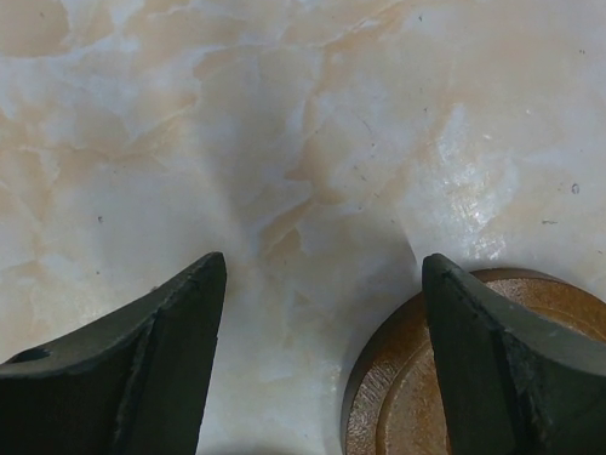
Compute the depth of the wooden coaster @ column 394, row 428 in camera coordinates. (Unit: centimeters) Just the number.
15.5
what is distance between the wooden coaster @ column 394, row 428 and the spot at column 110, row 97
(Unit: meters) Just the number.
0.138
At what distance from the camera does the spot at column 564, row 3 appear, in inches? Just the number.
5.8
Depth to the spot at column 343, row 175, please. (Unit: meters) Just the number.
0.152
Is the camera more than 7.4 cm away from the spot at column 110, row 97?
yes
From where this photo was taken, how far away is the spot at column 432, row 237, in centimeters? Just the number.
15.7
